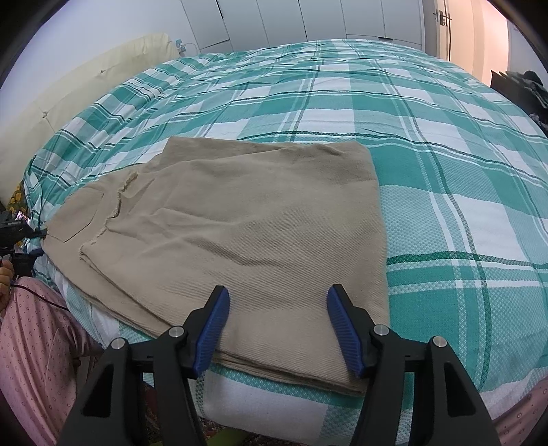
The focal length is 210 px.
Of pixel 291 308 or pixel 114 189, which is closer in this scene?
pixel 291 308

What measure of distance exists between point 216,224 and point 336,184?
10.4 cm

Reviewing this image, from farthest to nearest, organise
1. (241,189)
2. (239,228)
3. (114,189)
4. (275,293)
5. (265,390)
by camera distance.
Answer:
(114,189), (241,189), (239,228), (275,293), (265,390)

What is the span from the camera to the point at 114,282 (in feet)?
0.472

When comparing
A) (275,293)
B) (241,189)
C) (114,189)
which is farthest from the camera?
(114,189)

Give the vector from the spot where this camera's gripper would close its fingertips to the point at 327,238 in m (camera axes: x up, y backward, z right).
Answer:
(0.035, -0.004, 0.032)

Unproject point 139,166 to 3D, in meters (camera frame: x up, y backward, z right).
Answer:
(0.122, -0.303, -0.244)

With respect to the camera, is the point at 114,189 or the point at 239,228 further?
the point at 114,189

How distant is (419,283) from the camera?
0.354ft

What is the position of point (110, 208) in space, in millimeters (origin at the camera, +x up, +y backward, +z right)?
(41, -246, -251)

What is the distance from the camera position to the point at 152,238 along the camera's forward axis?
0.176 m

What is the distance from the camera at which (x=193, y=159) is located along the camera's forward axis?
249 mm

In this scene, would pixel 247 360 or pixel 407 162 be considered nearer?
pixel 247 360

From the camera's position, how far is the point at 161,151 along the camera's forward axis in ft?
1.141

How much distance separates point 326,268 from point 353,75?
489mm

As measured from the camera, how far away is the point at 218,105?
40.1 cm

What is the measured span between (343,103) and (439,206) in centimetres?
24.3

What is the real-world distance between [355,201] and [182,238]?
140 mm

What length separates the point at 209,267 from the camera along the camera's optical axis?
0.138 m

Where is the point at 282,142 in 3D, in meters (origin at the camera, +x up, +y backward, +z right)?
(0.117, -0.247, 0.007)

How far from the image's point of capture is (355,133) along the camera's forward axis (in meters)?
0.230

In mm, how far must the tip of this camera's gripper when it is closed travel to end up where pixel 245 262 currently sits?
29

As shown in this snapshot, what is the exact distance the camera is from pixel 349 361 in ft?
0.236

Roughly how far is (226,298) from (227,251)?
4.1 centimetres

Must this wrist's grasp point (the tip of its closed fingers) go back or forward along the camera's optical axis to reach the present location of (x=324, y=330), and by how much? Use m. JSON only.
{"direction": "back", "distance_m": 0.031}

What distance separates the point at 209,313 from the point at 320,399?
72 mm

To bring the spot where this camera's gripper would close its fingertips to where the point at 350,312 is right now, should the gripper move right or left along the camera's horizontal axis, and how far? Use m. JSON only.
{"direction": "right", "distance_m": 0.032}
